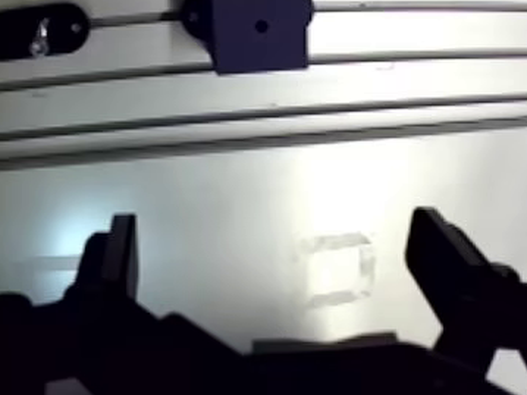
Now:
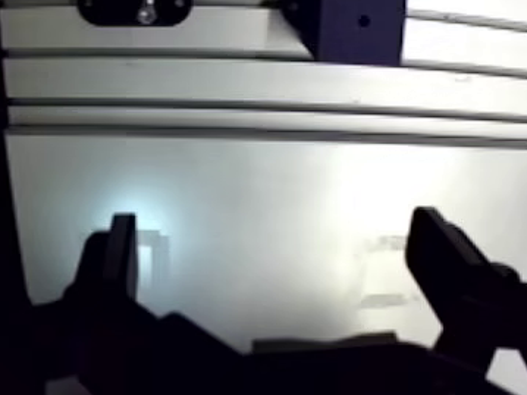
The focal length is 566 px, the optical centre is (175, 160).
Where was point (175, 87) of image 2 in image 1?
[85, 112]
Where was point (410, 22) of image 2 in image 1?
[320, 17]
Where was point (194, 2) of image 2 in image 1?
[91, 25]
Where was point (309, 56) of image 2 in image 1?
[213, 67]
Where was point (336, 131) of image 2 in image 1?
[257, 137]
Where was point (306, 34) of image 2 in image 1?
[209, 44]
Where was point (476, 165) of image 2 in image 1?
[412, 154]
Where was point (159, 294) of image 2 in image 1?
hidden
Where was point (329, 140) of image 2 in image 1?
[250, 147]
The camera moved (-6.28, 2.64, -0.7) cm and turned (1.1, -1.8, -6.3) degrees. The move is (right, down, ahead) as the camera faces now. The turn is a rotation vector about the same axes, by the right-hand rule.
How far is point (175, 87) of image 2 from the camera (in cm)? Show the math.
Match in image 1: (85, 112)
Lens distortion: small
Without the rotation = (85, 112) rotated by (-1.1, 1.8, 6.3) degrees = (108, 115)
Disparity in x = 108 - 175 = -67 px
Pixels from centre = 108 - 175 = -67 px
Depth = (focal length · move right - pixels from centre · move ahead) / disparity = (566 · (-6.28) - (-67) · (-0.7)) / (-67) = (-3554.48 - 46.9) / (-67) = -3601.38 / (-67) = 53.8 cm
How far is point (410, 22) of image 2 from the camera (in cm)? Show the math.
Match in image 1: (320, 17)
Lens distortion: too large to triangulate
Depth ≈ 49.7 cm
